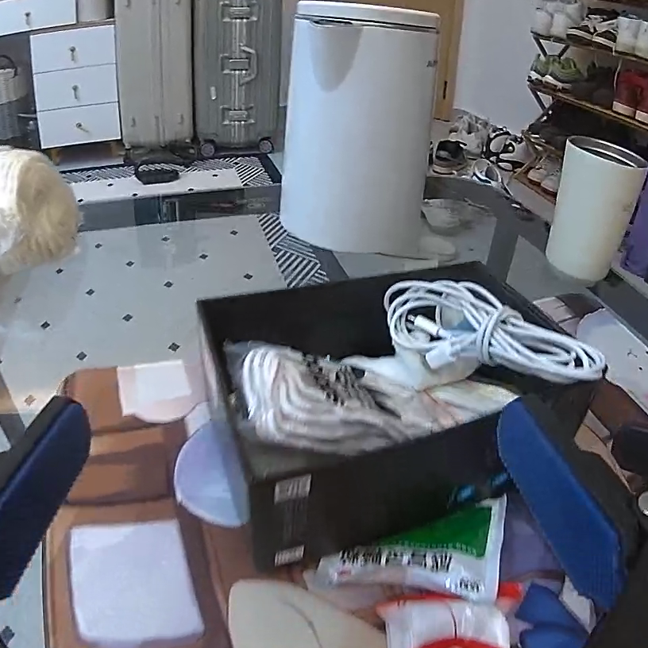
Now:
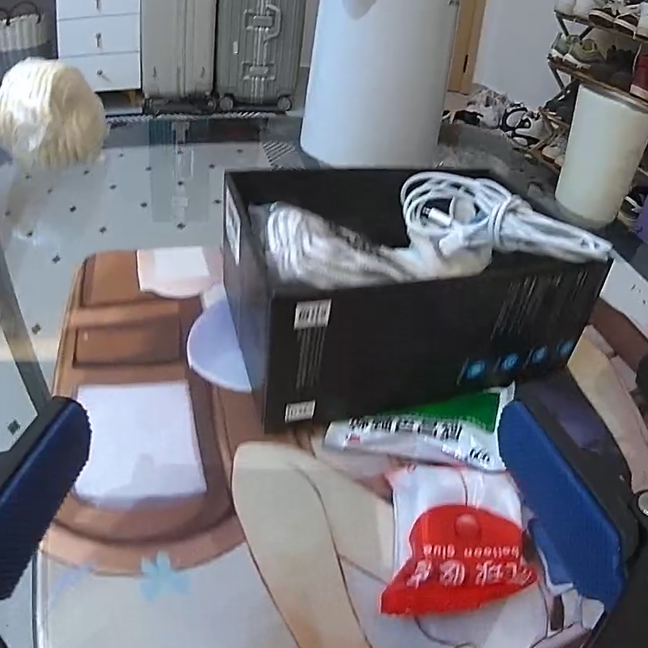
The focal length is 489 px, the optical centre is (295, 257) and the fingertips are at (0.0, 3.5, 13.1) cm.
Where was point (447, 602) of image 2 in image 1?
out of view
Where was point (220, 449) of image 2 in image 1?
[214, 589]
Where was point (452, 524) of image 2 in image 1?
out of view
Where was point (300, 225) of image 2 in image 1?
[277, 376]
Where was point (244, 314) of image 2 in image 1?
[228, 449]
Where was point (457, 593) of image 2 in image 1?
out of view
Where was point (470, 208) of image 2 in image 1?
[457, 315]
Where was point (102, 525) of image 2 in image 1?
out of view
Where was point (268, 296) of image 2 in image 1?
[246, 475]
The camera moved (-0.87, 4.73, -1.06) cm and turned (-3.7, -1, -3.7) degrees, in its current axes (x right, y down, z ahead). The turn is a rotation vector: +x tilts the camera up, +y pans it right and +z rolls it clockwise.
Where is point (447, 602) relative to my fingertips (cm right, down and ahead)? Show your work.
In image 1: out of view, so can't triangulate
Depth by eye ≈ 12.7 cm
Right of the camera ≈ 5.0 cm
Down from the camera ≈ 11.5 cm
Offset = (right, down, depth) − fingertips = (5.0, 11.5, 12.7) − (0.0, 3.5, 13.1) = (5.0, 8.0, -0.4) cm
Between the fingers? no
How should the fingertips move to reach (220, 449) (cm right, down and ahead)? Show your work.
In image 1: (214, 589)
Lens distortion: too large to triangulate
Depth by eye ≈ 19.0 cm
Right of the camera ≈ -3.1 cm
Down from the camera ≈ 7.9 cm
Offset = (right, down, depth) − fingertips = (-3.1, 7.9, 19.0) − (0.0, 3.5, 13.1) = (-3.1, 4.4, 5.9) cm
Between the fingers? no
